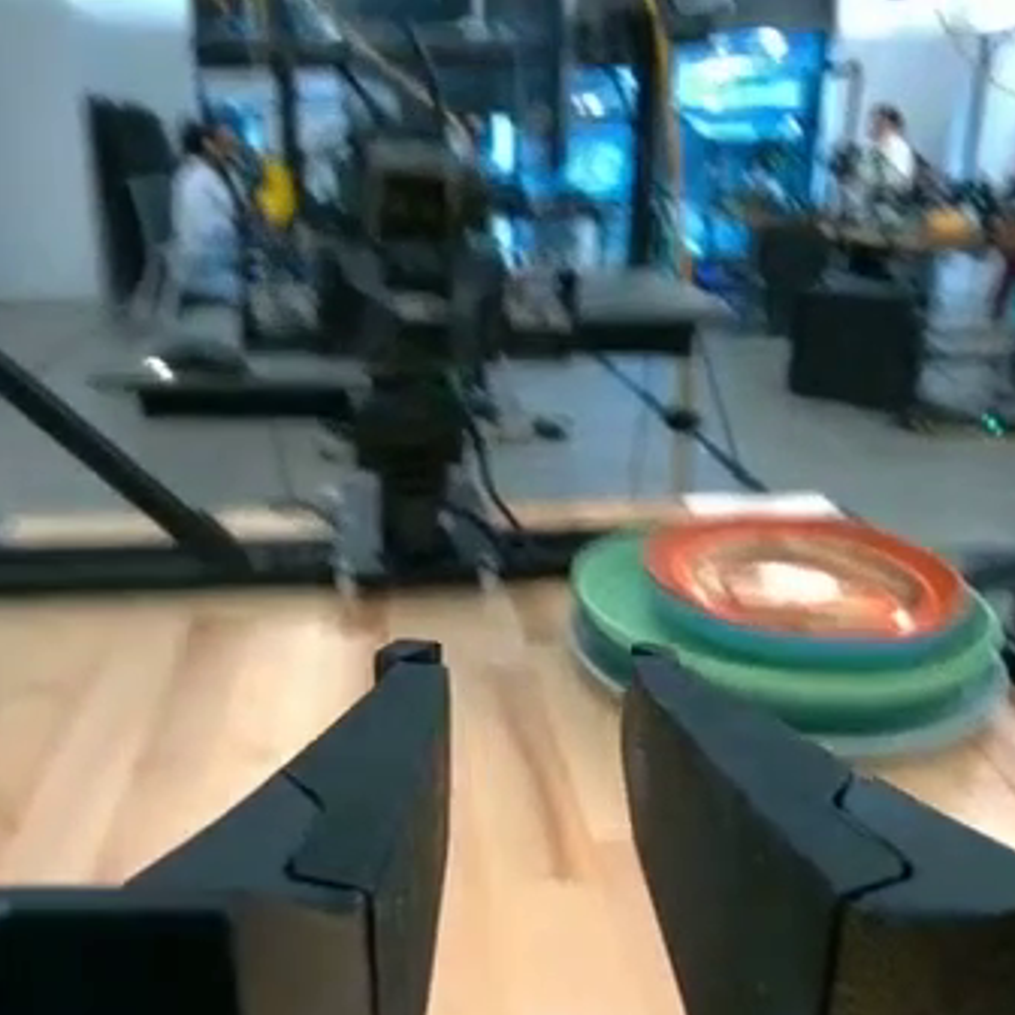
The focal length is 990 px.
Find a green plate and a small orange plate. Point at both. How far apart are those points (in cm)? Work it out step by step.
Green plate: pixel (829, 702), depth ≈ 50.6 cm
Small orange plate: pixel (786, 575), depth ≈ 63.9 cm
Offset across the image ≈ 6.2 cm
Depth offset = 63.9 - 50.6 = 13.3 cm
Total distance = sqrt(offset across the image^2 + depth offset^2) = sqrt(6.2^2 + 13.3^2) = 14.7 cm
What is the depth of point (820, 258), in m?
5.313
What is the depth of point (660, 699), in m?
0.093
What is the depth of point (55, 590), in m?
0.728
